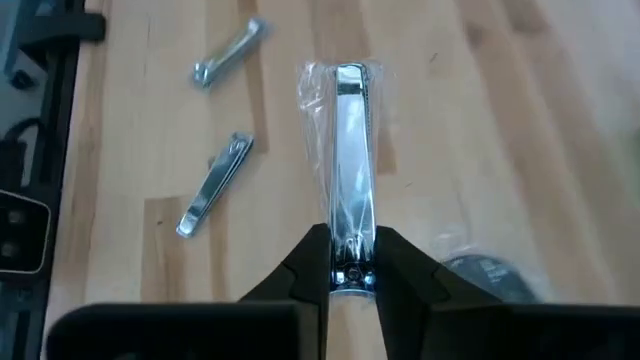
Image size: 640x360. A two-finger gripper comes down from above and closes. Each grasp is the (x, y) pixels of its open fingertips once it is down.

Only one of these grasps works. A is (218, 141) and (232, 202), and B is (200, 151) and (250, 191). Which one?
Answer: B

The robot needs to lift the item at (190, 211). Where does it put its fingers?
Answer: [[190, 162], [249, 196]]

